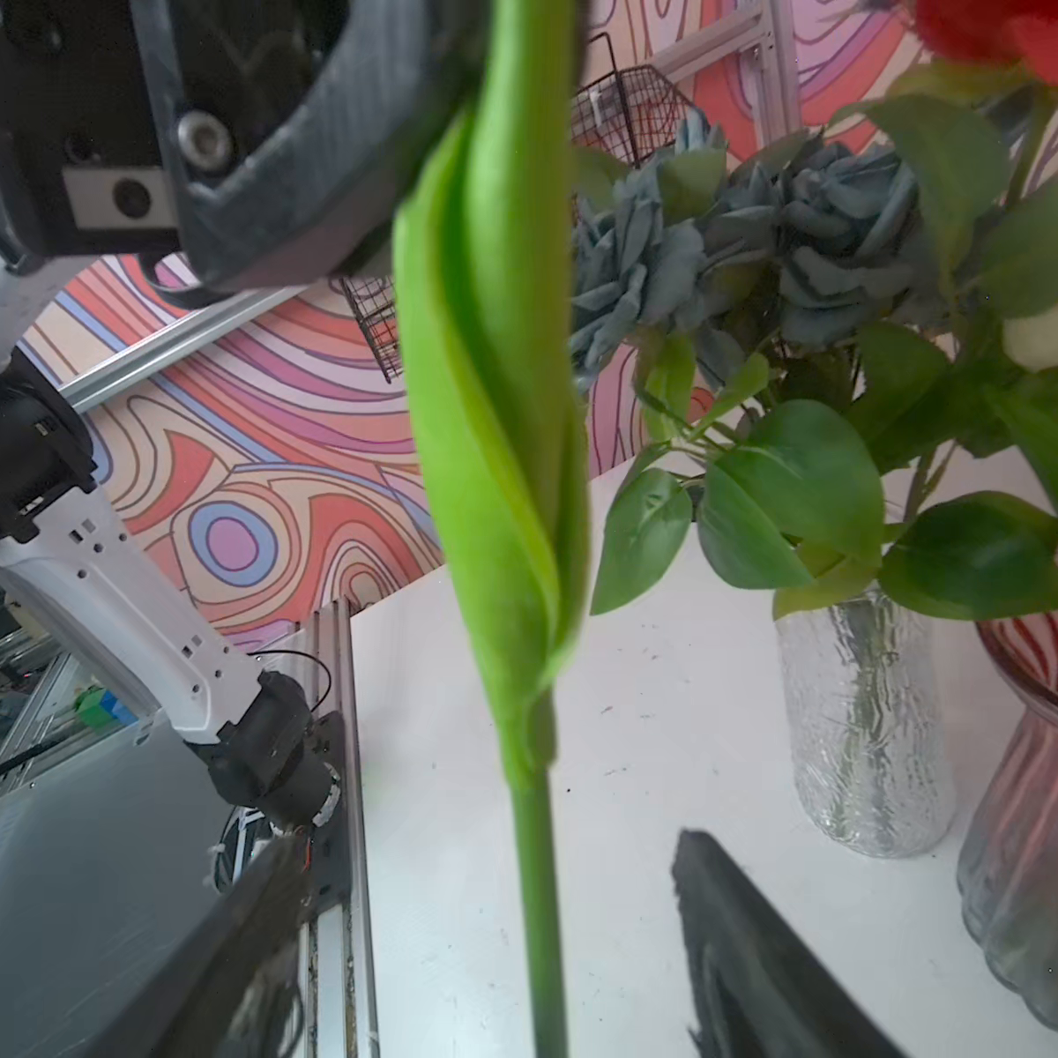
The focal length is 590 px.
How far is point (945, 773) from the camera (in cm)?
33.8
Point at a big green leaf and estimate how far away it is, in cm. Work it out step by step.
Pixel: (972, 563)
Opposite edges: (962, 497), (982, 618)
Size in the image = sqrt((982 - 962)^2 + (618 - 497)^2) = 123 px
Physical size ≈ 4.4 cm
Depth = focal length * physical size / size in the image = 590 * 4.4 / 123 = 21.1 cm
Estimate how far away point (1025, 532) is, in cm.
20.3
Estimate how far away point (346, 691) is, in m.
0.667
